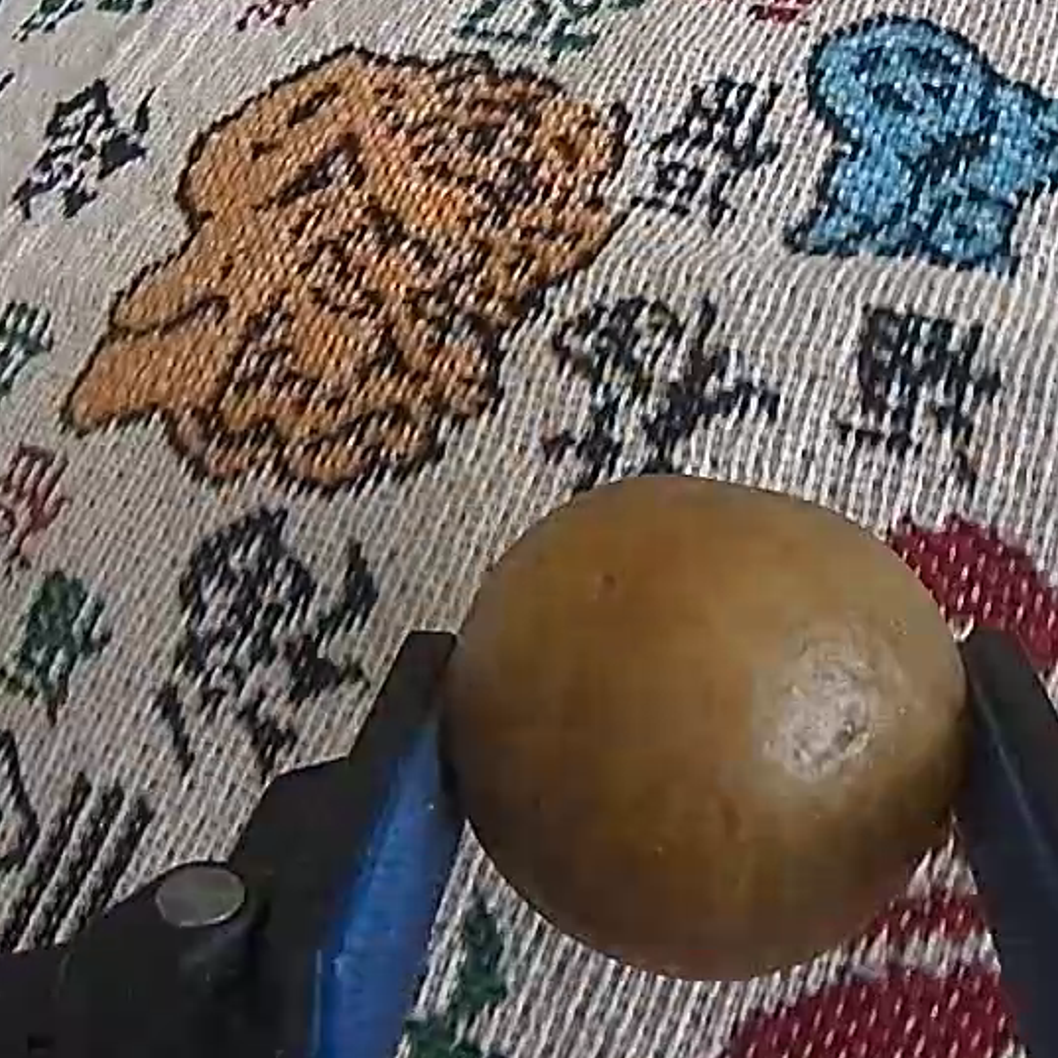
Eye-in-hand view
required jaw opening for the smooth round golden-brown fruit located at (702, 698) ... 4.5 cm
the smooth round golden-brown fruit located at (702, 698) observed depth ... 9.3 cm
